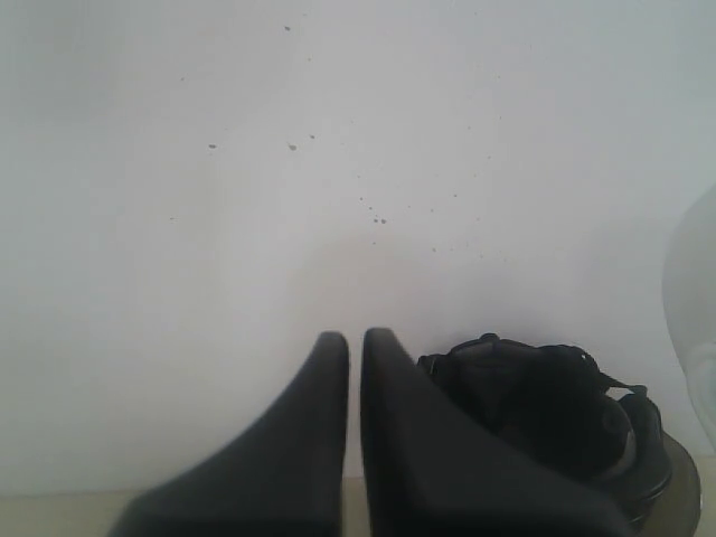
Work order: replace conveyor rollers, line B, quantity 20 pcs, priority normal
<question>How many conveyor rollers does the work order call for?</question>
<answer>The work order calls for 20 pcs.</answer>
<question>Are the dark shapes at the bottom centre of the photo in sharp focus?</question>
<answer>No, they are blurry.</answer>
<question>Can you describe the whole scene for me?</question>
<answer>A plain pale wall with small dark marks fills most of the view, above a light tan surface. Two blurry dark gripper fingers point up from the bottom centre. A bulky black item sits to their right, and part of a rounded whitish object shows at the right edge.</answer>
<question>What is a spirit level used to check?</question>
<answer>Whether a surface is level or plumb.</answer>
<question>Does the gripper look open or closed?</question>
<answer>Nearly closed, with a narrow gap.</answer>
<question>What is the distance between the camera and the spot at (559,431)? Measure in meters.</question>
<answer>0.606</answer>
